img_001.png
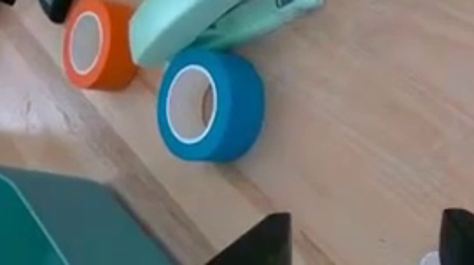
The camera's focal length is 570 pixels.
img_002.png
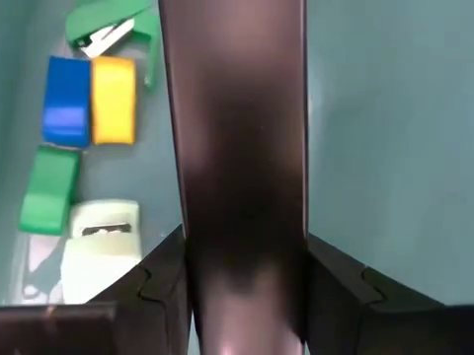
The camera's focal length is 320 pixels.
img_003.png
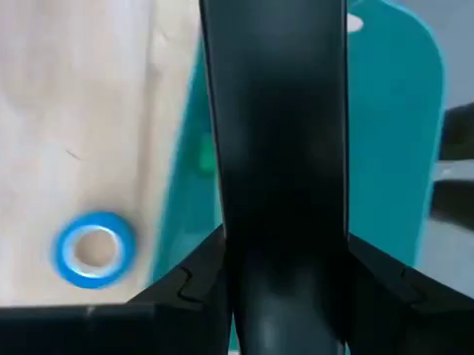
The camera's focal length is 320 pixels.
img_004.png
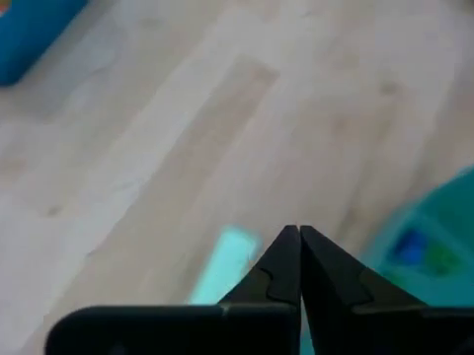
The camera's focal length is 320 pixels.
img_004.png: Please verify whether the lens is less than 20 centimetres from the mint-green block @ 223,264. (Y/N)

N.

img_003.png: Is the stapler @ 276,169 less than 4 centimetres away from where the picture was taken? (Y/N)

N.

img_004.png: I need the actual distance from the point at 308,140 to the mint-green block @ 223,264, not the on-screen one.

roughly 16.6 centimetres

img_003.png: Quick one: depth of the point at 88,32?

The depth is 29.5 centimetres.

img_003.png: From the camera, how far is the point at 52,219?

About 28.4 centimetres from the camera.

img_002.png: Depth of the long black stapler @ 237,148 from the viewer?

That's 7.1 centimetres.

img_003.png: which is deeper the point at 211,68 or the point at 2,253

Looks like the point at 2,253.

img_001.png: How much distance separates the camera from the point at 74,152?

Somewhere near 45.1 centimetres.

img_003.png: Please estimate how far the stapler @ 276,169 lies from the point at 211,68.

Roughly 2.6 centimetres in a straight line.

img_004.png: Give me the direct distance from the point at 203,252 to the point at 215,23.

Straight line: 25.2 centimetres.

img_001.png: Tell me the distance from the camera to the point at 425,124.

Depth: 23.3 centimetres.

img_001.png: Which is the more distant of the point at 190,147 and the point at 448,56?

The point at 190,147, I'd say.

